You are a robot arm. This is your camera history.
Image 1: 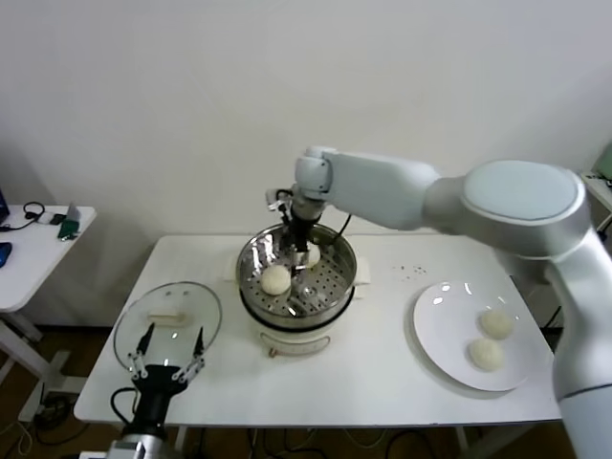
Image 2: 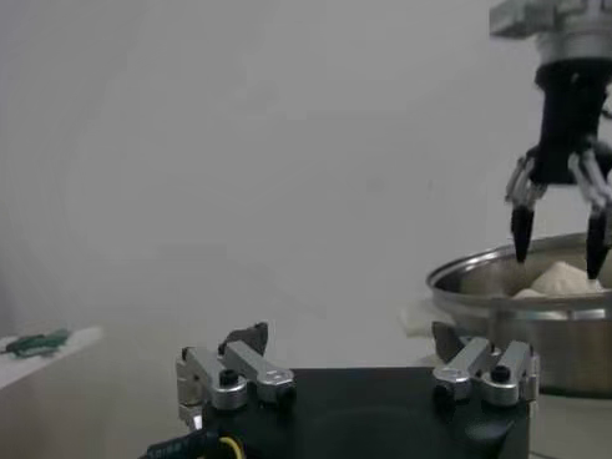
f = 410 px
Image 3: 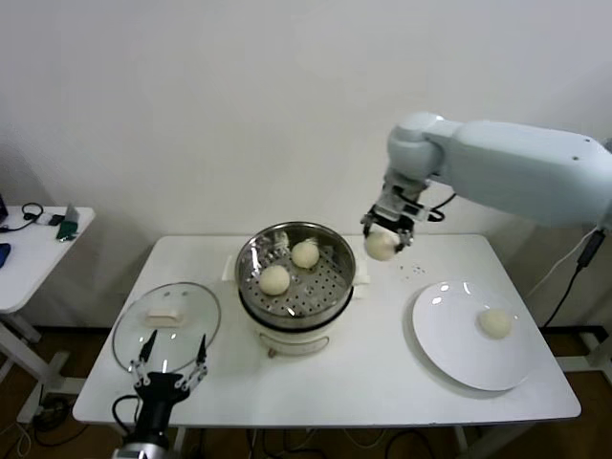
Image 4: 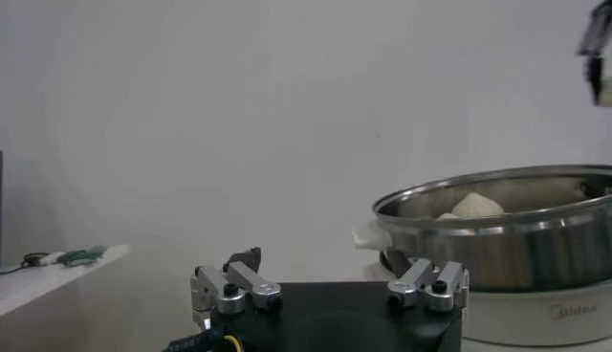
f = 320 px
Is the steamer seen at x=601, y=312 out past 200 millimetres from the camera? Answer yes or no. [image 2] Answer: Yes.
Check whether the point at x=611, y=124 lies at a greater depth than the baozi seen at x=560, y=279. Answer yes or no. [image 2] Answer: Yes.
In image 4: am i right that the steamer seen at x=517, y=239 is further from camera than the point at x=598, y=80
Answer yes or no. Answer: No.
